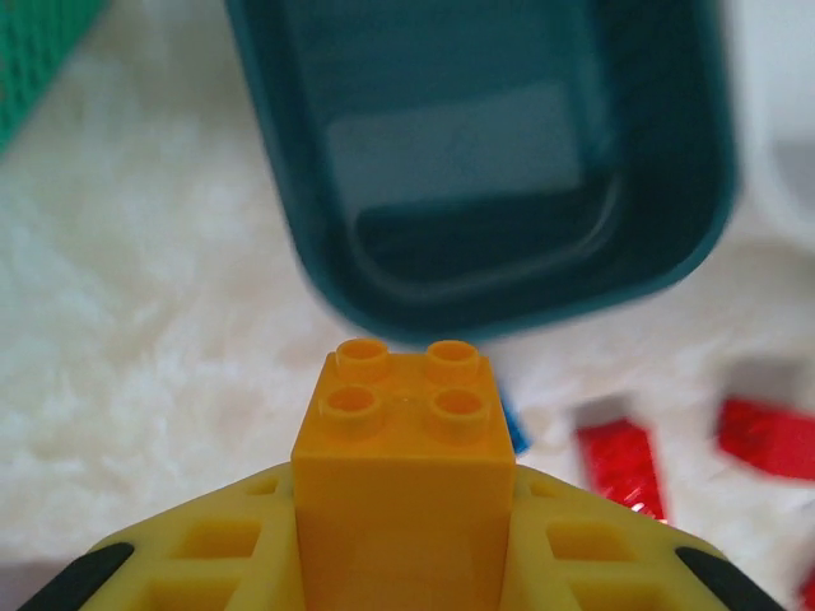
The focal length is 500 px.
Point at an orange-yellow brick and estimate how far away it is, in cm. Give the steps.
Pixel: (403, 458)
Edge pixels: (294, 475), (513, 475)
Apparent size = 513 - 294 = 219 px
Physical size ~ 3.0 cm
Depth = focal length * physical size / apparent size = 500 * 3.0 / 219 = 6.8 cm
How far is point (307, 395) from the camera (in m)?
0.25
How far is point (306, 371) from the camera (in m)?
0.24
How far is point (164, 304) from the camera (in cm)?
24.0
